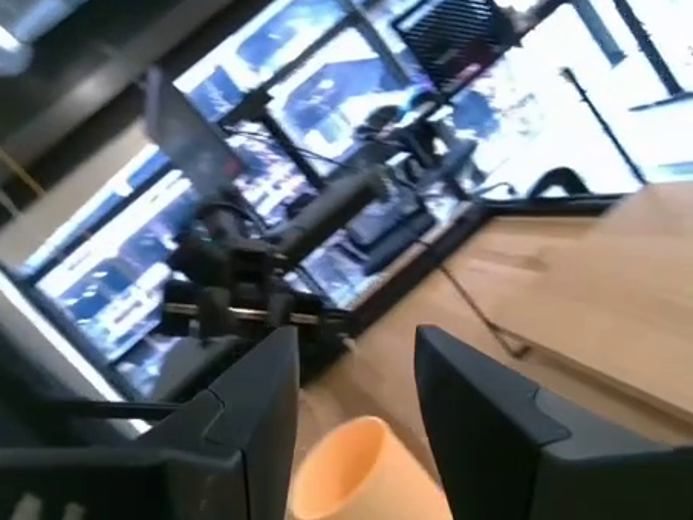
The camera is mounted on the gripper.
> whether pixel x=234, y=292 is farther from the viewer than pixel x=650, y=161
No
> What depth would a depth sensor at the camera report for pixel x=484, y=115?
Roughly 11.6 feet from the viewpoint.
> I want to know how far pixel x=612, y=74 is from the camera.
Roughly 12.1 feet.
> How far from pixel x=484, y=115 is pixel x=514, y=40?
approx 3.5 feet
